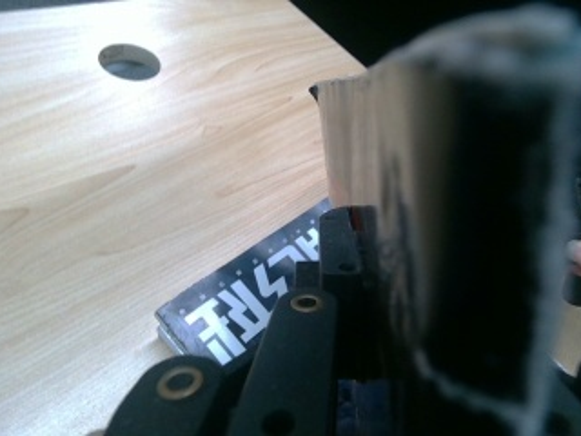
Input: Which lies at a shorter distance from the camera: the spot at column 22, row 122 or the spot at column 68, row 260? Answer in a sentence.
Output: Between the spot at column 22, row 122 and the spot at column 68, row 260, the one closer to the camera is the spot at column 68, row 260.
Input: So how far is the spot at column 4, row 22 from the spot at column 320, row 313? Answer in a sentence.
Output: The segment joining the spot at column 4, row 22 and the spot at column 320, row 313 has a length of 40.0 cm.
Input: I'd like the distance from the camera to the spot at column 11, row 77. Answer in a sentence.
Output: The spot at column 11, row 77 appears at a camera distance of 31.1 cm.
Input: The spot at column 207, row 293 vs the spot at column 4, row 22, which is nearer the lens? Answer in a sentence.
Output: Comparing the spot at column 207, row 293 with the spot at column 4, row 22, the nearer to the camera is the spot at column 207, row 293.
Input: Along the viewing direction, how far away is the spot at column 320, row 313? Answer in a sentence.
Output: The distance from the camera to the spot at column 320, row 313 is 7.0 cm.
